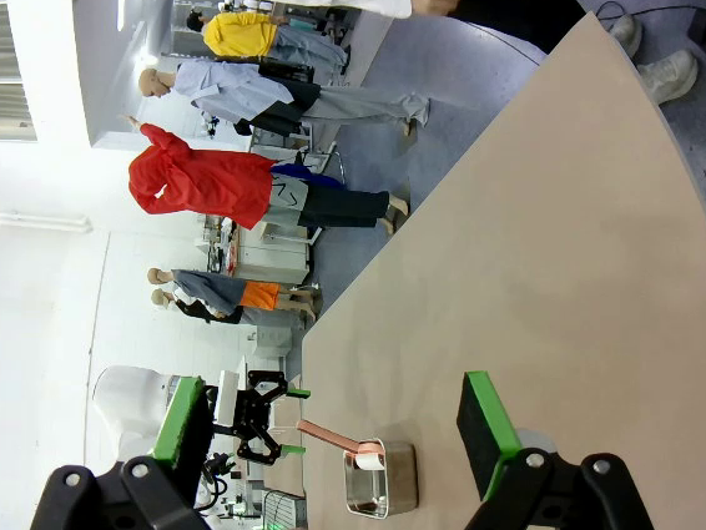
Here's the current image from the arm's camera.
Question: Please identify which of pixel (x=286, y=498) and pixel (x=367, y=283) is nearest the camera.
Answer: pixel (x=367, y=283)

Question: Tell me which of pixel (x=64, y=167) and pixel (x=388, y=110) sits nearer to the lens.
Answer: pixel (x=388, y=110)

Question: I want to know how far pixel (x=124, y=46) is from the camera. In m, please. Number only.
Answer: 3.4

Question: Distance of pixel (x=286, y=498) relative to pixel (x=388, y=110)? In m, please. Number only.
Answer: 2.2

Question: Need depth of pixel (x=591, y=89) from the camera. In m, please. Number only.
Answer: 0.4

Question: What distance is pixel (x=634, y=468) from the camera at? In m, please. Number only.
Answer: 0.3

